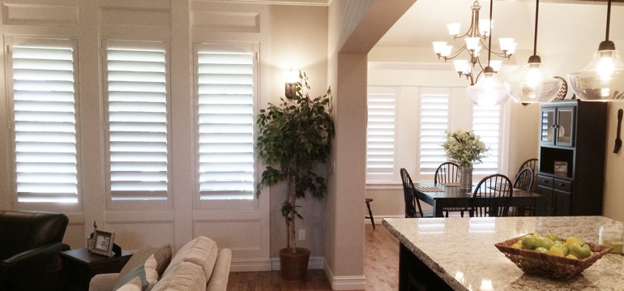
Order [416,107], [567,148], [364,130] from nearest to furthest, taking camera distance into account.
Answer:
[364,130] → [567,148] → [416,107]

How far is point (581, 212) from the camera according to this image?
5098 millimetres

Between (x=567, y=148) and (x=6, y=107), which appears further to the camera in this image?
(x=567, y=148)

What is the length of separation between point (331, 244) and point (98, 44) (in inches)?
112

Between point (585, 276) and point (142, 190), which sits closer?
point (585, 276)

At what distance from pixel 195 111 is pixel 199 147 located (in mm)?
344

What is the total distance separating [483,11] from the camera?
214 inches

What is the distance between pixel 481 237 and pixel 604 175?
11.7 ft

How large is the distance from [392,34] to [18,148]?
14.6 feet

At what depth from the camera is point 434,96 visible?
6699 millimetres

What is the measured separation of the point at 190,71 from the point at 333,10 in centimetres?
145

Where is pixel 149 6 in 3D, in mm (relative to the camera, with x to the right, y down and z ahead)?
(-1518, -1302, 4180)

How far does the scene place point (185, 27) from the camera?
13.8ft

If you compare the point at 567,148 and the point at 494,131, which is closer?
the point at 567,148

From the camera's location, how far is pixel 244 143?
4344 mm

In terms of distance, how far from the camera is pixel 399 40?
6.10 meters

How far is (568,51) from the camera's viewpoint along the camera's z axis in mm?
5723

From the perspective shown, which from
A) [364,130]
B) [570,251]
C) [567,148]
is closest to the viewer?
[570,251]

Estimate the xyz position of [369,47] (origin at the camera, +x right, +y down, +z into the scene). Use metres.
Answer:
(0.47, -0.80, 3.64)

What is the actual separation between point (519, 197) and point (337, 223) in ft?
6.99

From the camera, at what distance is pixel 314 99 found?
432 cm

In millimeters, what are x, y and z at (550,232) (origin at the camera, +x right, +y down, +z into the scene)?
(1370, 498, 2568)

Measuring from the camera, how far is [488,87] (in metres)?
2.46
